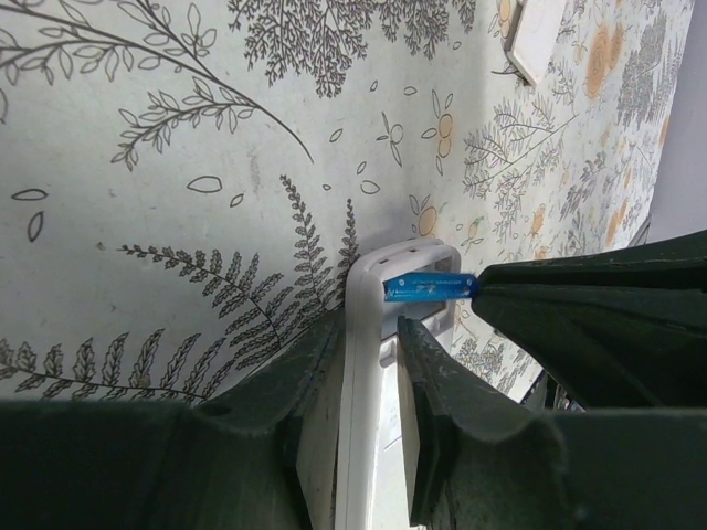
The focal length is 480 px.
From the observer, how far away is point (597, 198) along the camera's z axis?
0.394 meters

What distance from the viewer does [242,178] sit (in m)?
0.115

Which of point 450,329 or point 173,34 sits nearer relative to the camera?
point 173,34

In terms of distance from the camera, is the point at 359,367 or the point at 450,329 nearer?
the point at 359,367

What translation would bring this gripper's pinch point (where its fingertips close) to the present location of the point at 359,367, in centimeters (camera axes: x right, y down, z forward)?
(-0.4, 1.3, 0.4)

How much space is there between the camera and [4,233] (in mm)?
82

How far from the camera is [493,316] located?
6.64 inches

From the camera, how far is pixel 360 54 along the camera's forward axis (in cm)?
13.5

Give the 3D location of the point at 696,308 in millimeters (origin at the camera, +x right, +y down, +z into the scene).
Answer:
(98, 12, 129)

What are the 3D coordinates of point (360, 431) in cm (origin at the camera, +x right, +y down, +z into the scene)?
(0.3, 5.6, 16.0)

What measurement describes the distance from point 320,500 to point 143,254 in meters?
0.061

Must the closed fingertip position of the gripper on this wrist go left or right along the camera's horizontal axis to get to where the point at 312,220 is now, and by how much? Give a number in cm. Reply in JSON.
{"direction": "left", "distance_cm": 1.8}

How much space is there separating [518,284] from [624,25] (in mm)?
280

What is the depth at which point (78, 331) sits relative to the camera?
0.095 metres

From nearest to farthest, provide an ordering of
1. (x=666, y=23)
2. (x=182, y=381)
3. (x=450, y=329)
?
(x=182, y=381) → (x=450, y=329) → (x=666, y=23)

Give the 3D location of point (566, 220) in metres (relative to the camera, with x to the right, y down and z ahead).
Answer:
(0.154, -0.032, 0.335)

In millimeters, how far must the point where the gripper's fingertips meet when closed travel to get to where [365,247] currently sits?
28

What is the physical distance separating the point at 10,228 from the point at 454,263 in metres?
0.135

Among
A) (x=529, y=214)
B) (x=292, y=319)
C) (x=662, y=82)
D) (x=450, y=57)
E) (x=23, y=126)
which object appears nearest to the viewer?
(x=23, y=126)

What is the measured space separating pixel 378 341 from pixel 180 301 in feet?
0.209

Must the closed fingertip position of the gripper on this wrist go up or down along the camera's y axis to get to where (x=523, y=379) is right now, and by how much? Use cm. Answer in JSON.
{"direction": "down", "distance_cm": 6.6}

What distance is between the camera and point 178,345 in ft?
0.370

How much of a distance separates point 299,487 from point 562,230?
31.8 cm

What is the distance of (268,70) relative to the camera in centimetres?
11.3

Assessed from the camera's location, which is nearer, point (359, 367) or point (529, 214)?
point (359, 367)

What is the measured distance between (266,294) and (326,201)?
0.032 m

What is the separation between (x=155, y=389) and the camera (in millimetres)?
111
